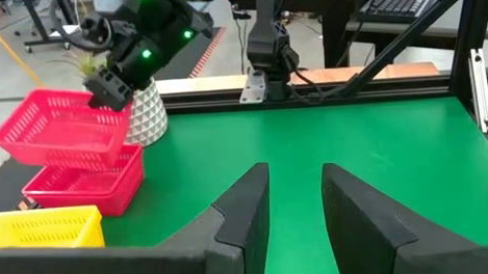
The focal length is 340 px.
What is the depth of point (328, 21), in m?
0.932
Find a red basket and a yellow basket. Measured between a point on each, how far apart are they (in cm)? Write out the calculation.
Red basket: pixel (56, 132), depth ≈ 50.6 cm
Yellow basket: pixel (66, 227), depth ≈ 44.6 cm
Offset across the image ≈ 13.5 cm
Depth offset = 50.6 - 44.6 = 6.0 cm
Distance = √(offset across the image² + depth offset²) = √(13.5² + 6.0²) = 14.8 cm
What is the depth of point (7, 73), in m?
3.523
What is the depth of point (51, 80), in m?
3.181
